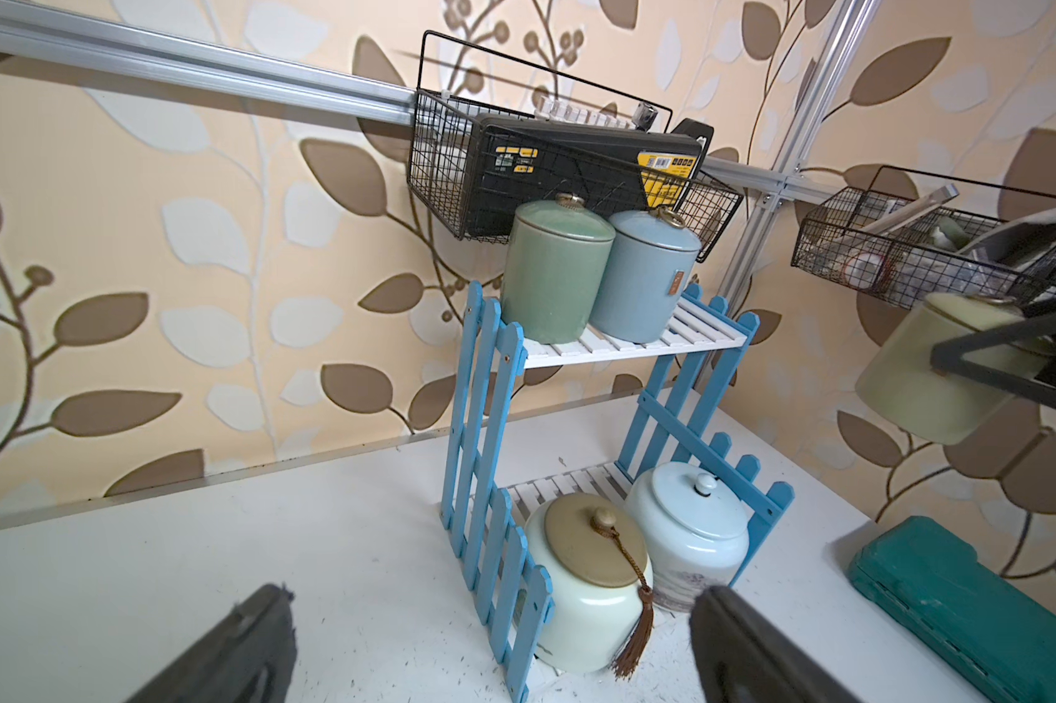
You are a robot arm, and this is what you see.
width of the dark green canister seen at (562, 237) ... 75 mm.
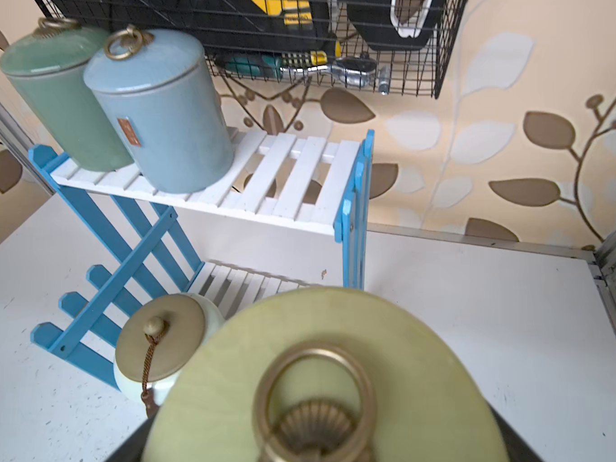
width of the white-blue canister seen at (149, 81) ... 73 mm.
